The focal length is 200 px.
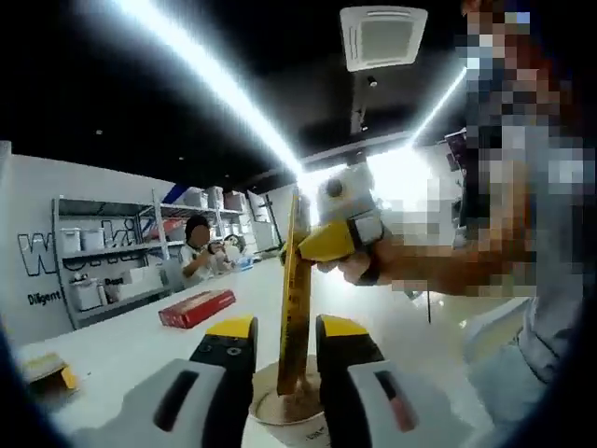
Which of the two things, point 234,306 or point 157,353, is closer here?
point 157,353

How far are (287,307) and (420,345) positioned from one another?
19.4 cm

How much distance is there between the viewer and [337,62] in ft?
5.576

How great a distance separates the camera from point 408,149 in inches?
163.61

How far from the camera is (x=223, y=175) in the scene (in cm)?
414.2

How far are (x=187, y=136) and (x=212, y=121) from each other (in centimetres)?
45.5

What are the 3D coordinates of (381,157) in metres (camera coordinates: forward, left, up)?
(4.558, -2.363, 1.800)

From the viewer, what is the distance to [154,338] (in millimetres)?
367

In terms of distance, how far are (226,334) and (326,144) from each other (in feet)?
14.890

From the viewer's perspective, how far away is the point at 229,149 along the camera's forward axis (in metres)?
3.183

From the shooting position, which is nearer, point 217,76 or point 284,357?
point 284,357

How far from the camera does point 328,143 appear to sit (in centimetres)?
409.6

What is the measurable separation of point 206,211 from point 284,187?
259.5 centimetres

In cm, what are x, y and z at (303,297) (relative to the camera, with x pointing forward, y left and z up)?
(12.1, -0.7, -4.6)

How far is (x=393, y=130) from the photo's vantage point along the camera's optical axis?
3827 mm

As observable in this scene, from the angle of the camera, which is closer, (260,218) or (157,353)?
(157,353)

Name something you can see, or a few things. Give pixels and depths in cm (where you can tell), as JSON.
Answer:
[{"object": "yellow-edged carton", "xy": [42, 370]}, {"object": "flat red box", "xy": [196, 308], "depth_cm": 48.4}, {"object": "white paper cup", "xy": [294, 420]}, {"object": "long white bench", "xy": [140, 342]}, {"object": "thin yellow coffee pouch", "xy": [293, 289], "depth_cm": 11.7}]

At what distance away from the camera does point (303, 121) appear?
3023 mm
